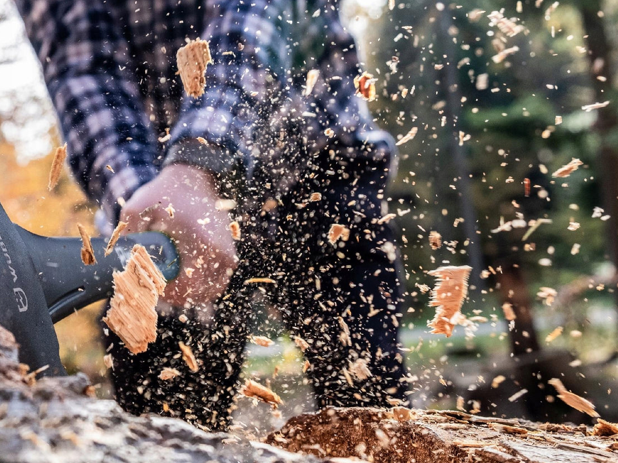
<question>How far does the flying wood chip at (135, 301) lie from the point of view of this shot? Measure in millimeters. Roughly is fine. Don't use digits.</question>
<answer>five hundred forty-seven millimetres</answer>
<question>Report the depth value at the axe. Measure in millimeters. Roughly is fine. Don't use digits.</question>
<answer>four hundred eighty-seven millimetres</answer>
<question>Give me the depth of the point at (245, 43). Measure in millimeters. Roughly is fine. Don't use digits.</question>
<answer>seven hundred fifty-two millimetres</answer>
